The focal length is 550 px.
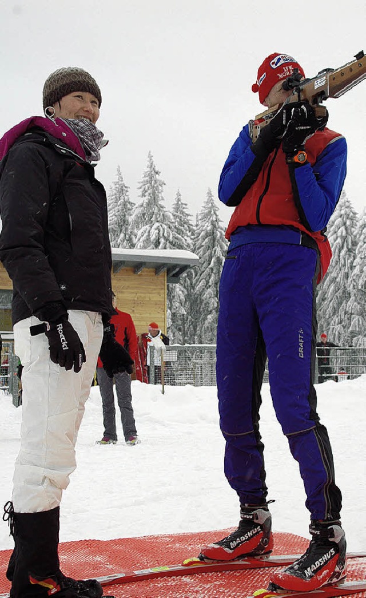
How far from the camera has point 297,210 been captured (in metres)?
2.43

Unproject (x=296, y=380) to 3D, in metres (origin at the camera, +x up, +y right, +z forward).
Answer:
(-0.34, 0.47, 2.28)

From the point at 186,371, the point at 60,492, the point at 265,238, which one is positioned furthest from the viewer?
the point at 186,371

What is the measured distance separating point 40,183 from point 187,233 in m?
34.5

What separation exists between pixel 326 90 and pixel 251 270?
877 millimetres

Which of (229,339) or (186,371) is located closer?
(229,339)

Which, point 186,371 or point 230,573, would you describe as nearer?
point 230,573

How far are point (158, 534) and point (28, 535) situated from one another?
138cm

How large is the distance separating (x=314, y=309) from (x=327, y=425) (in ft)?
22.4

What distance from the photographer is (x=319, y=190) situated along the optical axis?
2389 mm

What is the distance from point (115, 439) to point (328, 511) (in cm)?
543

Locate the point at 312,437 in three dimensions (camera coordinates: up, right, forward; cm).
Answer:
(-56, 53, 222)

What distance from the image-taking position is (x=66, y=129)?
2301 millimetres

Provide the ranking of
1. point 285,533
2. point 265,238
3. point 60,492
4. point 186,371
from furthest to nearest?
point 186,371
point 285,533
point 265,238
point 60,492

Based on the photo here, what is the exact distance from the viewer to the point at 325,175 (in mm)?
2482

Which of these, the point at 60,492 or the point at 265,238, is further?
the point at 265,238

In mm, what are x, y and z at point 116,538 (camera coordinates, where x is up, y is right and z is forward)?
(-1430, -395, 3262)

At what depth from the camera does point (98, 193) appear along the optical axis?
2.39 m

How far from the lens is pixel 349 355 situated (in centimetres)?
1557

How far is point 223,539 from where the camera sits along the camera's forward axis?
2.54 m

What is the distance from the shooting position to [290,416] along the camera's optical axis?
7.40ft

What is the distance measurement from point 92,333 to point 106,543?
1341 mm

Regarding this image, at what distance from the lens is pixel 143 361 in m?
15.8
